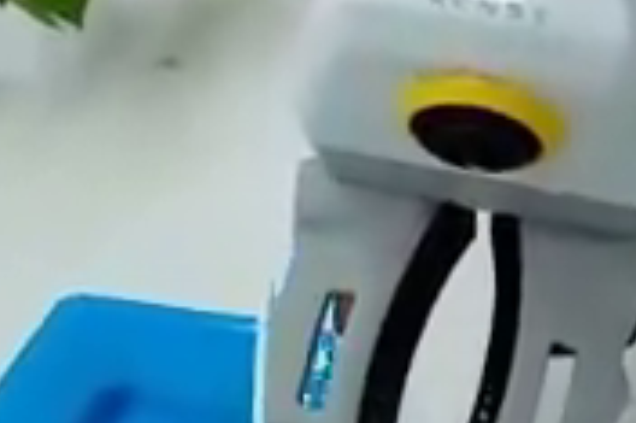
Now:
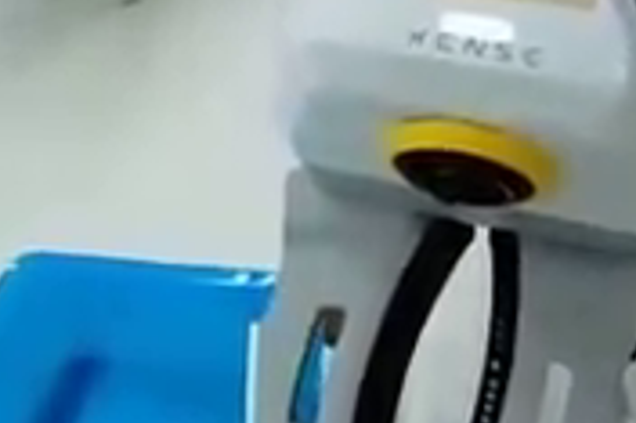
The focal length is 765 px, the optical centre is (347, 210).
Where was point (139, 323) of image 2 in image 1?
[170, 360]
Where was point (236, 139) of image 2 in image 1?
[264, 197]
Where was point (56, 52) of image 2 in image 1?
[97, 105]
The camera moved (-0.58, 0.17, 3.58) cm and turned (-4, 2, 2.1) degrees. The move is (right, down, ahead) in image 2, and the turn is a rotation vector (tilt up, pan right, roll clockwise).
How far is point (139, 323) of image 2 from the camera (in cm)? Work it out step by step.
In image 1: (170, 360)
Lens distortion: too large to triangulate
Depth by eye ≈ 27.2 cm
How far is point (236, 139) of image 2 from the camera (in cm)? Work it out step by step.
In image 1: (264, 197)
Lens distortion: small
Without the rotation = (264, 197) rotated by (4, -2, -2.1) degrees = (235, 147)
Shift in y = 147 − 139 = 8 px, too small to triangulate
Depth by eye ≈ 41.9 cm
